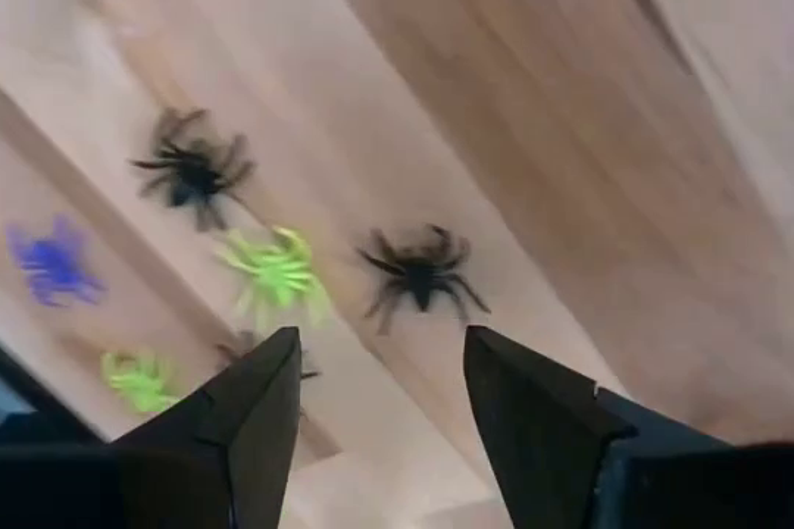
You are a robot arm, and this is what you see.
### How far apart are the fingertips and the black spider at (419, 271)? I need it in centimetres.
2.4 centimetres

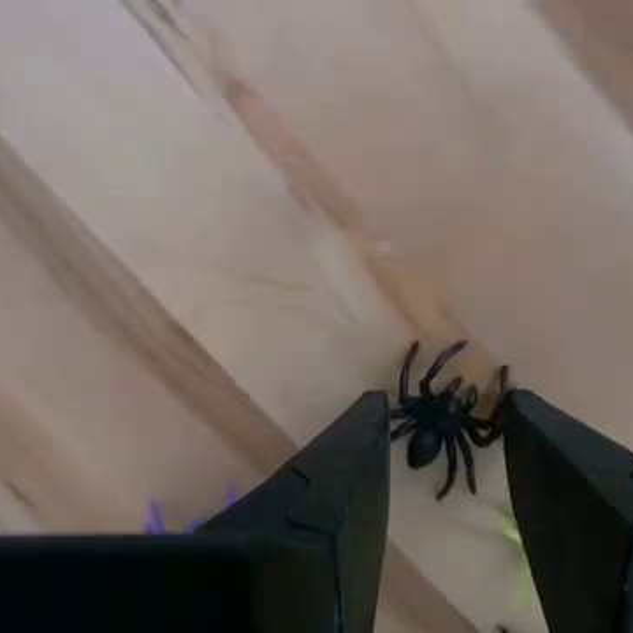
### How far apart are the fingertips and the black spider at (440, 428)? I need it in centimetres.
0.9 centimetres

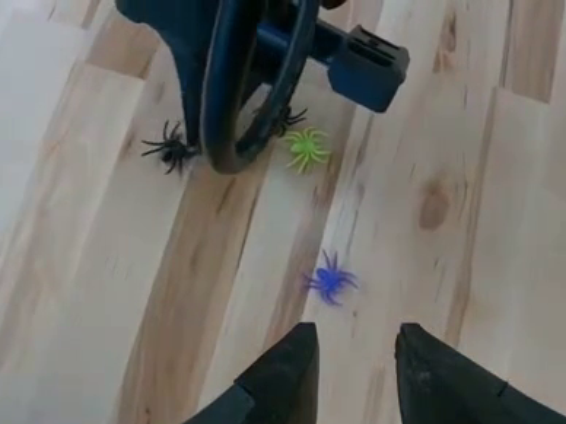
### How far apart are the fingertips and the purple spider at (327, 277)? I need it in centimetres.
17.9 centimetres

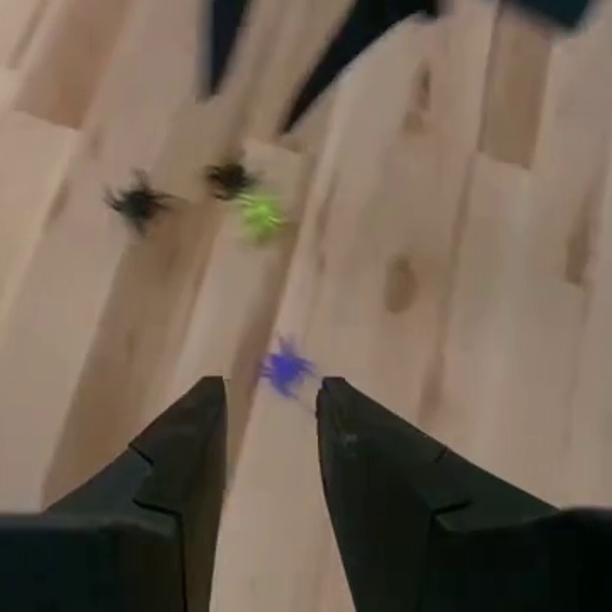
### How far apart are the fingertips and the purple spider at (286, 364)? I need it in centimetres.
18.6 centimetres

